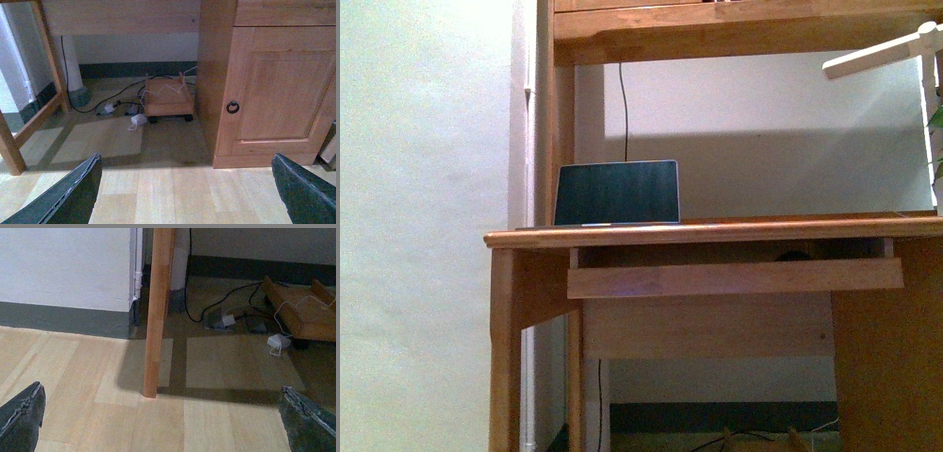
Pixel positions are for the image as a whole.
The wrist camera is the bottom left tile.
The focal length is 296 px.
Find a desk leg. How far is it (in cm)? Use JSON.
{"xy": [157, 300], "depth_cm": 67.5}
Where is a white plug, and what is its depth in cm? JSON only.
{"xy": [279, 341], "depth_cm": 103.1}
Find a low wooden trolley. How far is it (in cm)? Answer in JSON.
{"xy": [320, 318], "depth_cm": 102.9}
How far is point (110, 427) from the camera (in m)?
0.738
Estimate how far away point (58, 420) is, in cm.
75.4
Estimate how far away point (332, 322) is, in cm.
101.3
